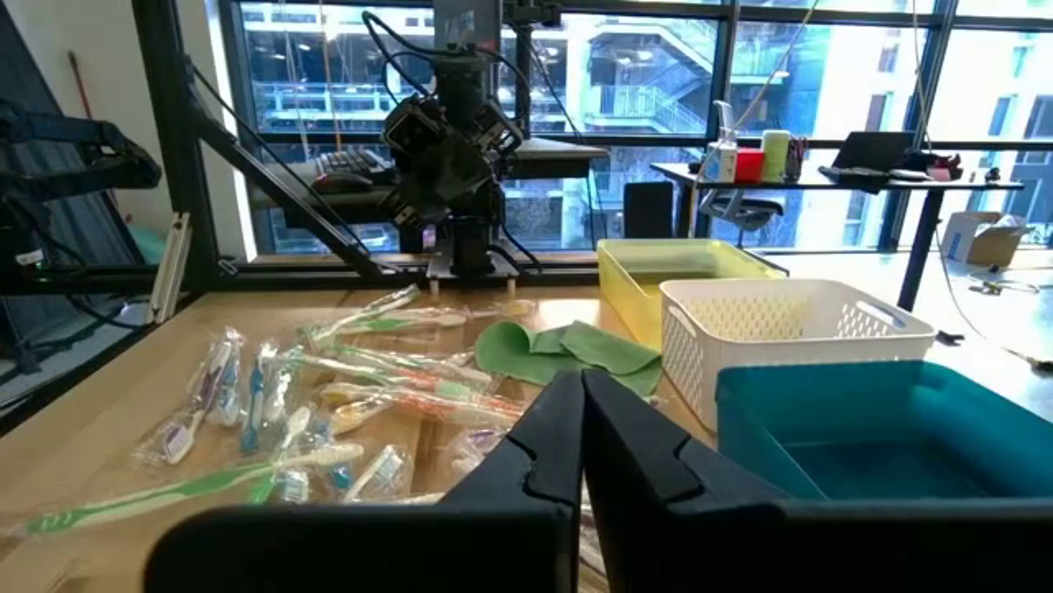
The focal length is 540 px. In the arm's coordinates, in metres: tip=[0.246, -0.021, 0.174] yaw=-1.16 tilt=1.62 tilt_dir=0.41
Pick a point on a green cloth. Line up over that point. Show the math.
Green cloth: at (566, 350)
Where the gripper would land: below the picture
Offset right in the picture: about 0.018 m
Offset up in the picture: about 0.400 m
Picture right, in the arm's axes = (cos(yaw), sin(yaw)) = (cos(-1.16), sin(-1.16)) = (0.399, -0.917)
Picture up, in the arm's axes = (-sin(yaw), cos(yaw)) = (0.917, 0.399)
Move = offset right * picture right + offset up * picture up = 0.018 * (0.399, -0.917) + 0.400 * (0.917, 0.399) = (0.374, 0.143) m
Target = tip + move = (0.246, -0.021) + (0.374, 0.143) = (0.620, 0.122) m
Length of the move = sqrt(0.374^2 + 0.143^2) = 0.400 m
Lined up before moving (within 0.02 m)? 0.400 >= 0.02, so no
